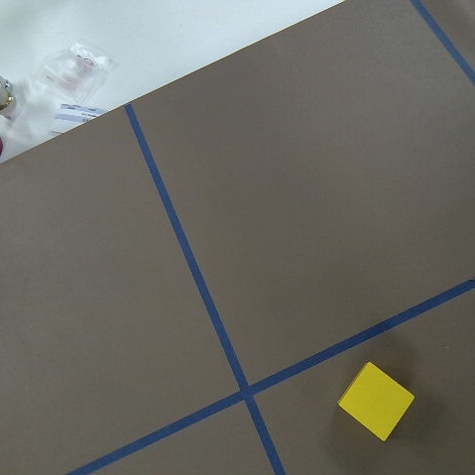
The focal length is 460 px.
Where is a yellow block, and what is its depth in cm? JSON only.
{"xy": [376, 401], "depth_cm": 42.5}
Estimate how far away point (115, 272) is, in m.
0.55
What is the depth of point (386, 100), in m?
0.57
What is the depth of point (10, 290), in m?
0.56
